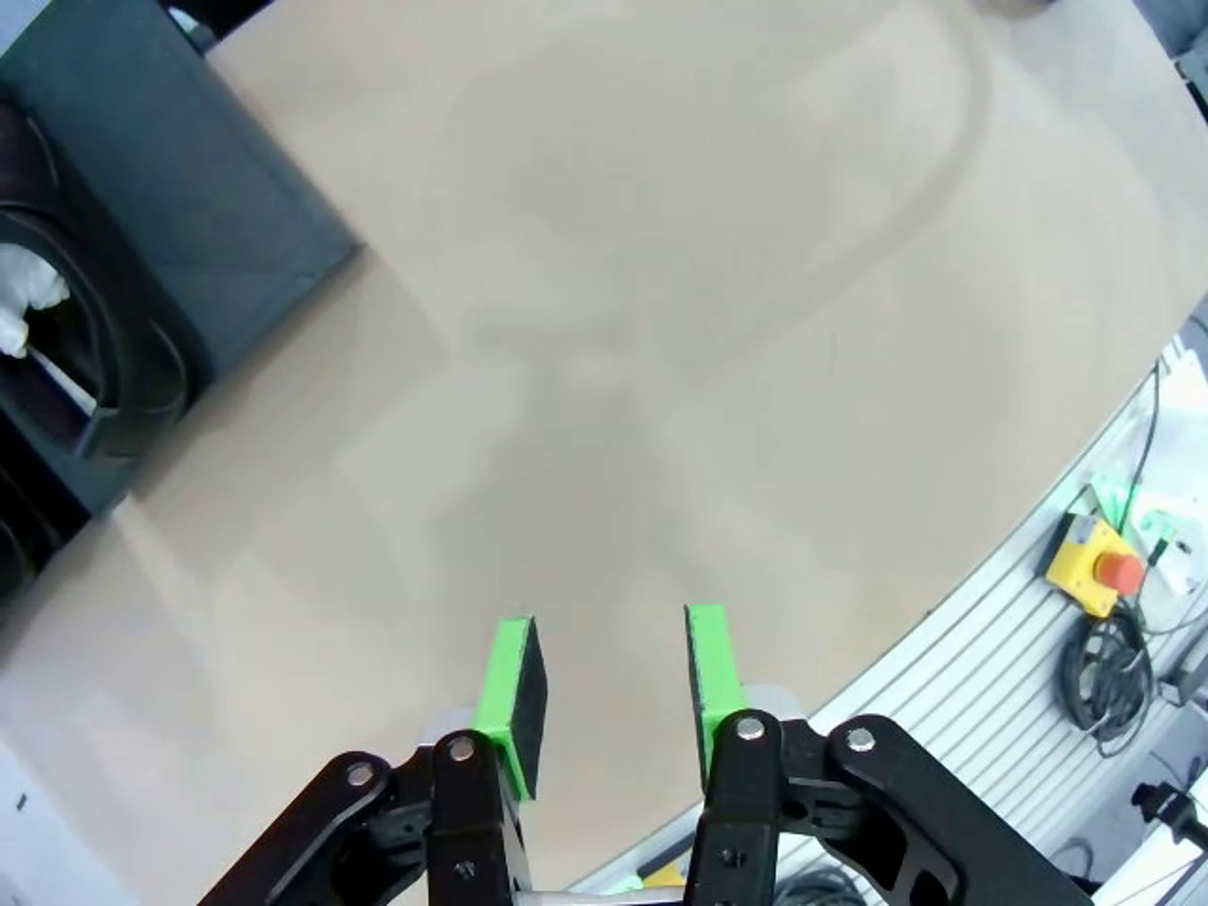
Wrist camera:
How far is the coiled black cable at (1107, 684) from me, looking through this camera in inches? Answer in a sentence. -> Measured from the camera, the coiled black cable at (1107, 684) is 22.6 inches away.
